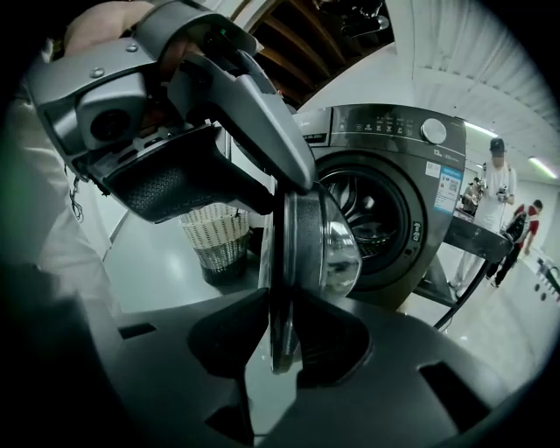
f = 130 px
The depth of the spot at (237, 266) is 0.773 m.
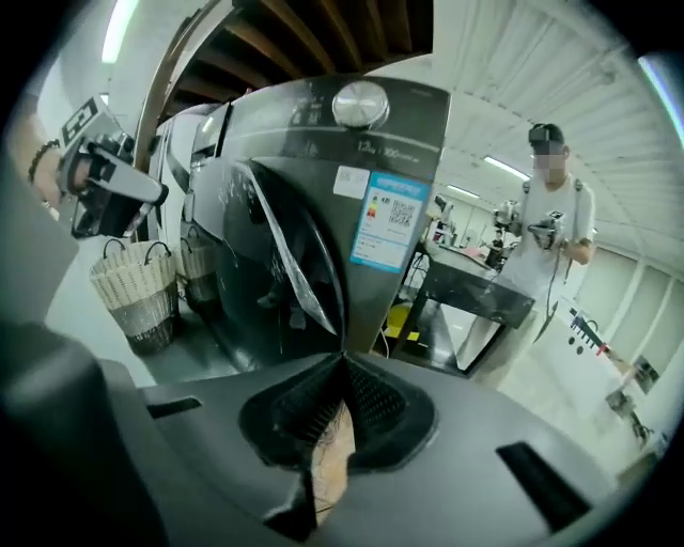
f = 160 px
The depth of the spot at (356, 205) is 0.188 m.
